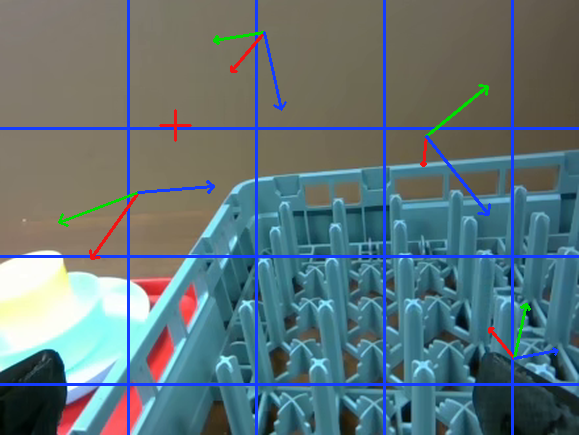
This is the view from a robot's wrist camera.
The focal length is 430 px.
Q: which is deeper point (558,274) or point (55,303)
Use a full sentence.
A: Checking point (558,274) against point (55,303), the farther from the camera turns out to be point (55,303).
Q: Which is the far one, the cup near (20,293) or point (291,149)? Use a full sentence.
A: For the cup near (20,293) versus point (291,149), the deeper object is point (291,149).
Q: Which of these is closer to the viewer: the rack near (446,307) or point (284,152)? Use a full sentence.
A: Looking at the rack near (446,307) and point (284,152), what sits nearer the lens is the rack near (446,307).
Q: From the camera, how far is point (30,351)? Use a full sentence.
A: In this image, the depth of point (30,351) is roughly 33.6 cm.
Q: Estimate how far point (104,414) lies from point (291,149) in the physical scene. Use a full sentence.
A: The actual distance between point (291,149) and point (104,414) is close to 47.3 cm.
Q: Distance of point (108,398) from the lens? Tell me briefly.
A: The photo places point (108,398) at a depth of 21.2 cm.
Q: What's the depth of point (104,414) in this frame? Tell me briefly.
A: The range from the camera to point (104,414) is 20.8 cm.
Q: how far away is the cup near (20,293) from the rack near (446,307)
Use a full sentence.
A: Measured in 3D, the distance from the rack near (446,307) to the cup near (20,293) is 34.7 cm.
